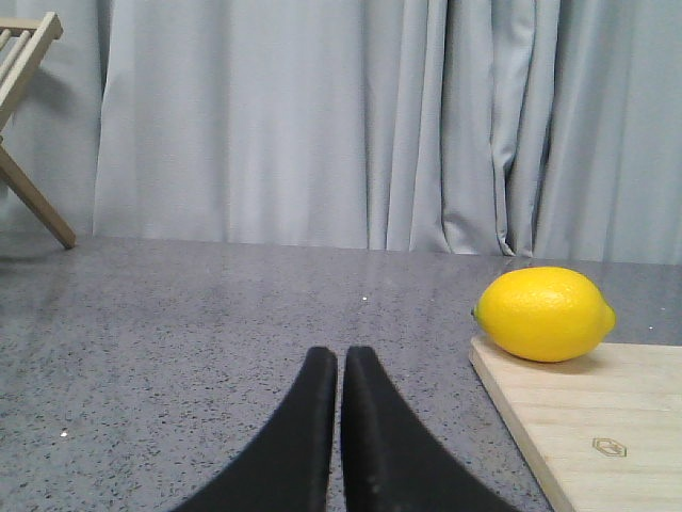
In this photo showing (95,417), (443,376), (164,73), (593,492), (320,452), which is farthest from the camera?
(164,73)

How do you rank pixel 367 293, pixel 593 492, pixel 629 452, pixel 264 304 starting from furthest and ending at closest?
1. pixel 367 293
2. pixel 264 304
3. pixel 629 452
4. pixel 593 492

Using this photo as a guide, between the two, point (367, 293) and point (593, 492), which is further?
point (367, 293)

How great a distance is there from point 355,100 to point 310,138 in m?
0.076

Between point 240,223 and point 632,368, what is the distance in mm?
504

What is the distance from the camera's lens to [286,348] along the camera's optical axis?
16.32 inches

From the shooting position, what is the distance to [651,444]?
0.292 metres

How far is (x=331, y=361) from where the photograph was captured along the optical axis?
0.105 meters

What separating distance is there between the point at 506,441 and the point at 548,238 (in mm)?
470

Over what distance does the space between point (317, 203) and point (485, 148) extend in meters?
0.232

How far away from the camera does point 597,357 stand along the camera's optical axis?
0.392m

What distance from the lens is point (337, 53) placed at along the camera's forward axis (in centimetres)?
66.5

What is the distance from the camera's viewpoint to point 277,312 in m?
0.486

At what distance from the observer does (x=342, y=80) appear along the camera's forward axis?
67.3cm

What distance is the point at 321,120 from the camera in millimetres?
685

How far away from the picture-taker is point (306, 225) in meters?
0.719

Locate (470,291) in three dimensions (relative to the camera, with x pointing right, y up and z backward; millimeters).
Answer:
(141, -63, -576)

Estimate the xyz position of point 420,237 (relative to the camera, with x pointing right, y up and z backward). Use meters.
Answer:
(0.109, -0.004, -0.723)

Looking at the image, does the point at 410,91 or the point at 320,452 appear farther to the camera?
the point at 410,91

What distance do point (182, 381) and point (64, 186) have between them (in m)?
0.448

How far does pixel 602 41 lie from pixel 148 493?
0.708 meters

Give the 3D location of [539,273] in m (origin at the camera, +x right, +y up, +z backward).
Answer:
(0.139, -0.027, -0.371)

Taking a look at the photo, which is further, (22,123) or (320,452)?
(22,123)
